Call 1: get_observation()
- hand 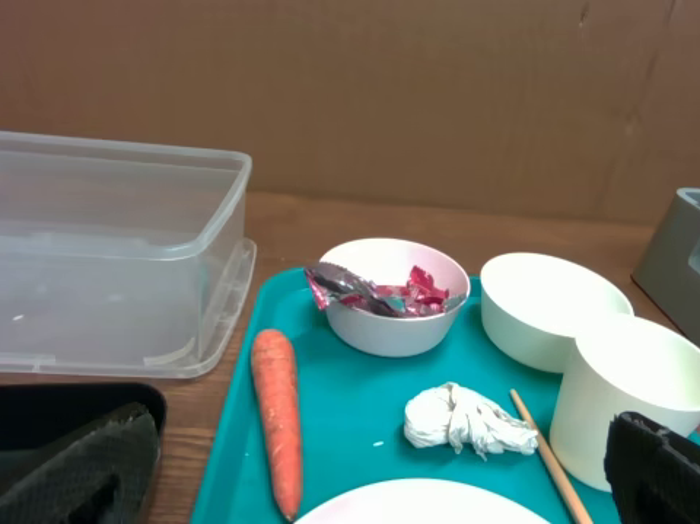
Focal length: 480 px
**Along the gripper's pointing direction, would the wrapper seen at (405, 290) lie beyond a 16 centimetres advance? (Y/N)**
Y

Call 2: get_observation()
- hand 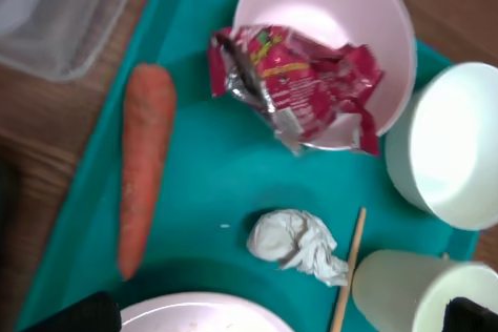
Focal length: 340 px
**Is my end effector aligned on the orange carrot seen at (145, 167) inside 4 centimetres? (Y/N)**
N

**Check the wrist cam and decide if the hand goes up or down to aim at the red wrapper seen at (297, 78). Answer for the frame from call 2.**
Needs to go up.

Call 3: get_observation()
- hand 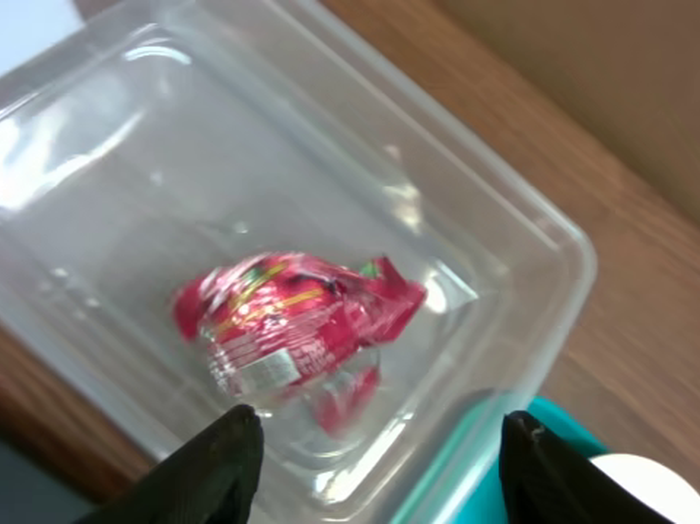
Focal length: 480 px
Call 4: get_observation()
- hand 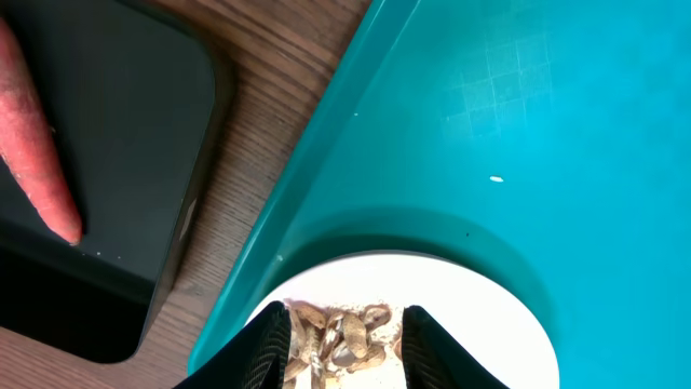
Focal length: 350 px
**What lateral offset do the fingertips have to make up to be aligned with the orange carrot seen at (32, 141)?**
Roughly 15.7 centimetres left for the orange carrot seen at (32, 141).

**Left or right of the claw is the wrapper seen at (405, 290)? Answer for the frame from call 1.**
Going by the photo, right.

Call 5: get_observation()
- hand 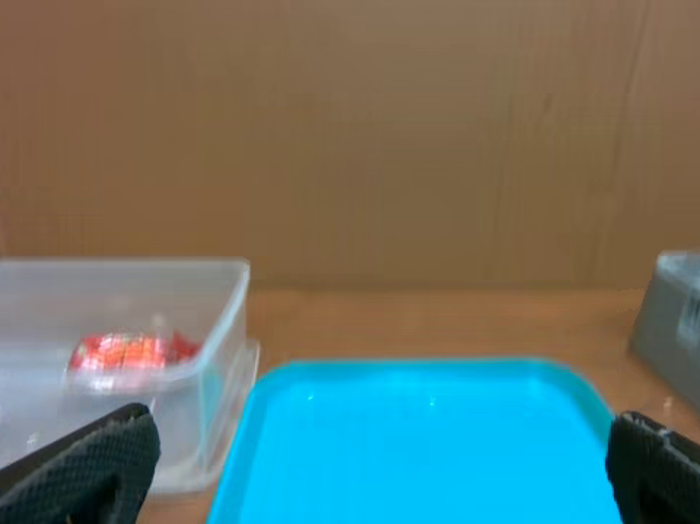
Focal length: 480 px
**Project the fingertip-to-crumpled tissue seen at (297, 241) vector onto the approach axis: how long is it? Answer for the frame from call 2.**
Around 11.5 centimetres to go.

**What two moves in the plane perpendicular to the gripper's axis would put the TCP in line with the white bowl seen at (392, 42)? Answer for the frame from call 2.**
Move 6.9 centimetres right and 6.2 centimetres up to align with the white bowl seen at (392, 42).

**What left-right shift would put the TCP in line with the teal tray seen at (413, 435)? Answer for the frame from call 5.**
2.3 centimetres right, roughly.

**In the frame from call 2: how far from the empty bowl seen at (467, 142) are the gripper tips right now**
Close to 25.8 centimetres.

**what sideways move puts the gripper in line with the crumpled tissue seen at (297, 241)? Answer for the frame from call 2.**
1.0 centimetres right, more or less.

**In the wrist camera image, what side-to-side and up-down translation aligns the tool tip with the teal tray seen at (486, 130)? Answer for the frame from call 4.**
6.8 centimetres right and 2.6 centimetres up to line up with the teal tray seen at (486, 130).

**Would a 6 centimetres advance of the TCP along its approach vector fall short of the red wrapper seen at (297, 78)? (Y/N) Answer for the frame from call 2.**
Y

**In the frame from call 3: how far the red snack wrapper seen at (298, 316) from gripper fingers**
I'd put it at 16.1 centimetres.

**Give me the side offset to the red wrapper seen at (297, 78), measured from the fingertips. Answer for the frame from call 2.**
Looks like 0.8 centimetres right.

